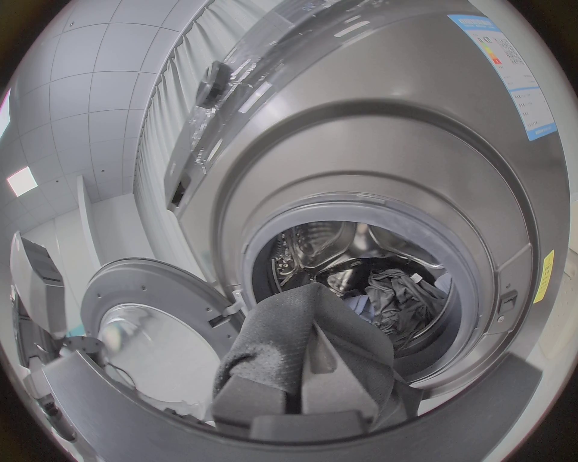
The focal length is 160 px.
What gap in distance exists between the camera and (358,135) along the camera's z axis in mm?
102

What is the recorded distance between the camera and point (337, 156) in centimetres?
11.9

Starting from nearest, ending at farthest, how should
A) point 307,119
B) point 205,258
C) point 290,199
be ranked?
point 307,119 < point 290,199 < point 205,258

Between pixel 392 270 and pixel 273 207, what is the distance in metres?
0.337

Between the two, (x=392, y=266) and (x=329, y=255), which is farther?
(x=329, y=255)

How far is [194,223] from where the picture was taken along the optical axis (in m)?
0.284

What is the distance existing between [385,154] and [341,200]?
0.168 ft

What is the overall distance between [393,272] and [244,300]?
1.135ft

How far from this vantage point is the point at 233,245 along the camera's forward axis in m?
0.246

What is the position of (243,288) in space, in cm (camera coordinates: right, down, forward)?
(-8.7, 11.0, 28.2)

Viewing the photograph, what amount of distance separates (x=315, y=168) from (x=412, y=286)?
0.344m

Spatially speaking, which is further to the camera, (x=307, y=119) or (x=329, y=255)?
(x=329, y=255)

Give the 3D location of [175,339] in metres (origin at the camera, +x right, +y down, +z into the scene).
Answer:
(-0.219, 0.210, 0.221)

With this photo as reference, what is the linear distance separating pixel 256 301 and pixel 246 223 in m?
0.144

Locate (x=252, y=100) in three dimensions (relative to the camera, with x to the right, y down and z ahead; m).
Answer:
(-0.036, -0.130, 0.125)

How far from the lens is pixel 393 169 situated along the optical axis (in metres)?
0.100

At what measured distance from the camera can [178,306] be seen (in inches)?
9.29

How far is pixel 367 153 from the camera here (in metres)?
0.106

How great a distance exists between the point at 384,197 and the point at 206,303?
1.020ft

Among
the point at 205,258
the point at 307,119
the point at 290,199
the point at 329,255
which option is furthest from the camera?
the point at 329,255

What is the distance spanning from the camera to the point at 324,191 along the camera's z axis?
138 mm

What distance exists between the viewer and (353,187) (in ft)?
0.403

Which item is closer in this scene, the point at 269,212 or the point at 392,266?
the point at 269,212
